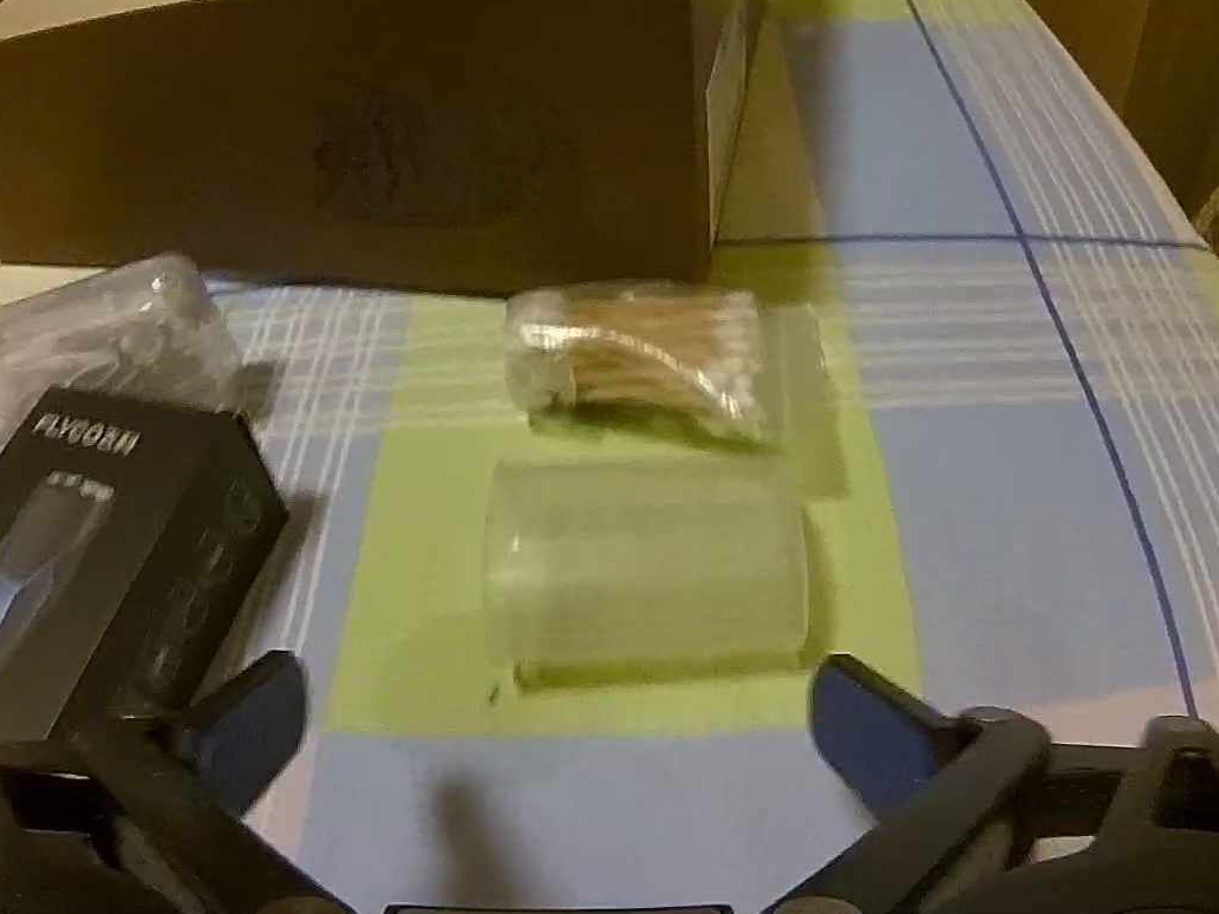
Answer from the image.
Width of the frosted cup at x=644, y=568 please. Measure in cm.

7.5 centimeters

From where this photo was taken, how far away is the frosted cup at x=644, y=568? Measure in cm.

19.7 centimeters

